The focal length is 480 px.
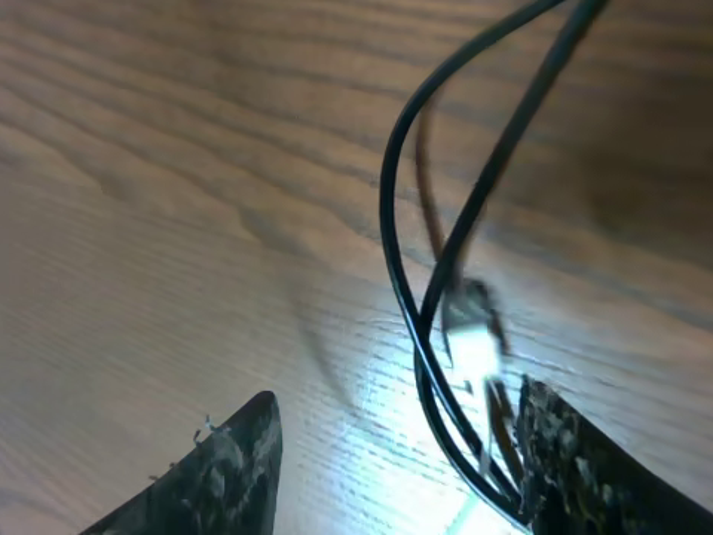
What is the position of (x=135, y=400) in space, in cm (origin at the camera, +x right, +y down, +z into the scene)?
(-10.3, 6.3, 23.3)

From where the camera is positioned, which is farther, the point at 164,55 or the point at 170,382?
the point at 170,382

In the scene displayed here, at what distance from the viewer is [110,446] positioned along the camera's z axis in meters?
0.25

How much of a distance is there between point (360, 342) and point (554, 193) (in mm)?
82

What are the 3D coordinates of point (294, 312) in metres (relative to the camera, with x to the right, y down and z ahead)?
(-0.023, 0.017, 0.185)

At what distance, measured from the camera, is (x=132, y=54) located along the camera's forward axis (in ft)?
0.68

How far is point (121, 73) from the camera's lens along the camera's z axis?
211 mm

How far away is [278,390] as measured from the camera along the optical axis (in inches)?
7.60

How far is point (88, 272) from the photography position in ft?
0.78

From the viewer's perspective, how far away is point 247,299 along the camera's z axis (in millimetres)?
195

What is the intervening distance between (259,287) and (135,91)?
101 mm

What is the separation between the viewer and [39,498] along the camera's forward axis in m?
0.28

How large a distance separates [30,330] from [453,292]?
0.23 meters

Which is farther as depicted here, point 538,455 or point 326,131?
point 326,131

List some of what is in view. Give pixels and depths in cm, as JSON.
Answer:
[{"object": "small white plug", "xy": [470, 345], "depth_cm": 15.4}]

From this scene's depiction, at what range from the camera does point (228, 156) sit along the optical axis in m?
0.19

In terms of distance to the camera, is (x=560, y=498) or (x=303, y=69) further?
(x=303, y=69)

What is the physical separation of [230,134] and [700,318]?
0.551 ft
